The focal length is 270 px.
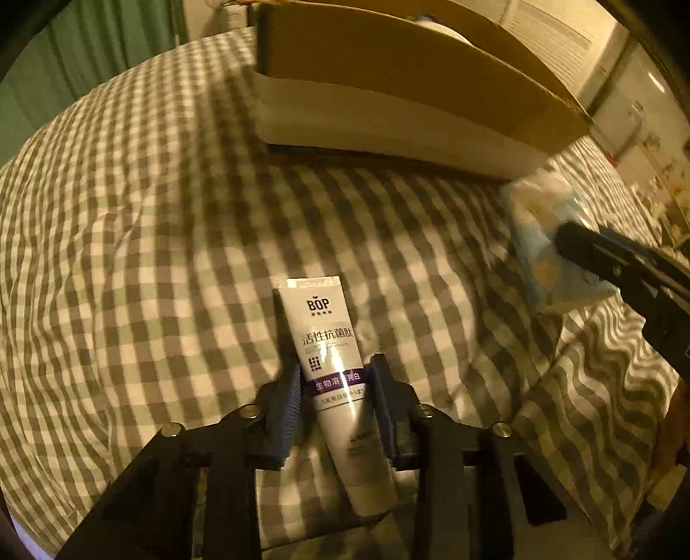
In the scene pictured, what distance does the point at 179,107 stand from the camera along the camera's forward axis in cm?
15.8

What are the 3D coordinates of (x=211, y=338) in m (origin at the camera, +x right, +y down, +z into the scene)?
(-0.056, 0.020, 0.110)

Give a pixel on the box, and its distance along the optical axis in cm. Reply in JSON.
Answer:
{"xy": [410, 86], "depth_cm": 9.1}

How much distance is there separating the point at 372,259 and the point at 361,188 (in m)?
0.047

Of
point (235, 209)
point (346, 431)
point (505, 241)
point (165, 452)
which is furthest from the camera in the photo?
point (505, 241)

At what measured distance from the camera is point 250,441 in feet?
0.223

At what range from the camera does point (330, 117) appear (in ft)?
0.373

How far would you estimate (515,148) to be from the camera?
0.402 ft

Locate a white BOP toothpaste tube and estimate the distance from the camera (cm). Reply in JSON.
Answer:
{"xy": [332, 358], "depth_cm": 10.5}

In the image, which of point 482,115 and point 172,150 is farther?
point 172,150

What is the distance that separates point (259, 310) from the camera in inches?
4.86

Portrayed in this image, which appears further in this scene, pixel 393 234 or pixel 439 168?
pixel 439 168

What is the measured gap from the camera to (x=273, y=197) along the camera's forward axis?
140 mm

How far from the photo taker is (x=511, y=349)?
11.3 centimetres

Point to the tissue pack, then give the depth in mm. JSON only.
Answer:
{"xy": [548, 233], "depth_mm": 87}

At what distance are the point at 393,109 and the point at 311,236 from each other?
8.0cm

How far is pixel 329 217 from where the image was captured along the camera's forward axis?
139 millimetres

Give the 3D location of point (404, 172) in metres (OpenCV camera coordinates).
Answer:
(0.046, -0.081, 0.157)

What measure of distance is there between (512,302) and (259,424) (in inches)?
5.56

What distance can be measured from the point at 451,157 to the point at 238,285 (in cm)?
14.7
